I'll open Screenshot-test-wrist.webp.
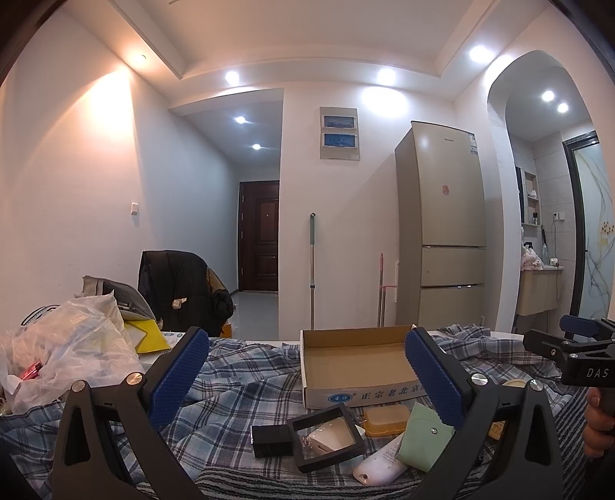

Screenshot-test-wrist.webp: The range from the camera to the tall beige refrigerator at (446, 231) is 1.26 metres.
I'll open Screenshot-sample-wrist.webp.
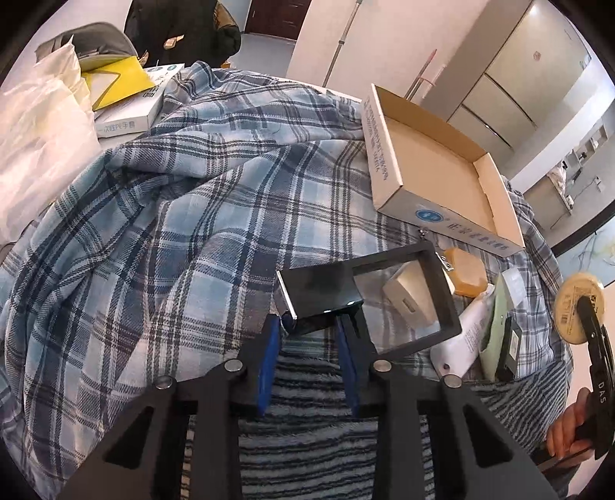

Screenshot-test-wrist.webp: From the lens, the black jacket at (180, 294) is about 1.32 metres away.
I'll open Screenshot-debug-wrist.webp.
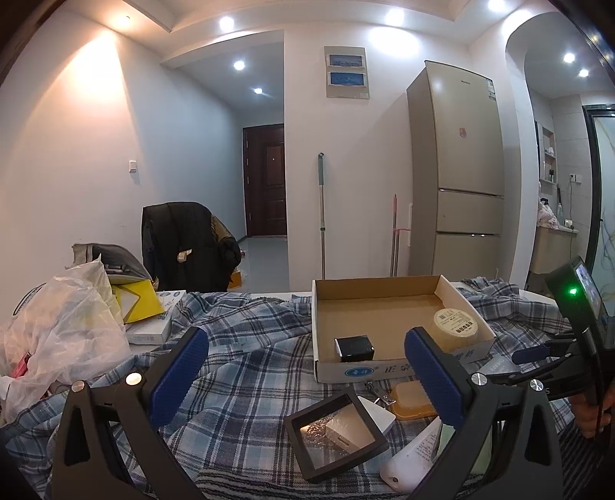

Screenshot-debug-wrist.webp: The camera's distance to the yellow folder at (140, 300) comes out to 0.35 metres.
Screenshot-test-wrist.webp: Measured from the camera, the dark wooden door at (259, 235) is 4.43 metres away.
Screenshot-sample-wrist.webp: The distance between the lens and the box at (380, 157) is 0.19 metres.
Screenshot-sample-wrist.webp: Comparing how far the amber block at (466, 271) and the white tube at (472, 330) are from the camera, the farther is the amber block.
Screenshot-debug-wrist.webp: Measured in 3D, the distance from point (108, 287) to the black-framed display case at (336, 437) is 0.40 metres.
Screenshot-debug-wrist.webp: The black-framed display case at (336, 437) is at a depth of 0.16 metres.
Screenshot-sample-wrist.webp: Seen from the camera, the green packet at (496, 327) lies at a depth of 0.15 metres.
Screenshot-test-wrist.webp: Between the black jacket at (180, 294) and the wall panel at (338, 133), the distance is 1.69 metres.
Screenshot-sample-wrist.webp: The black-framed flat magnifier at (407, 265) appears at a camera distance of 0.16 metres.
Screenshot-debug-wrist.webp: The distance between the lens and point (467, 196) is 1.10 metres.
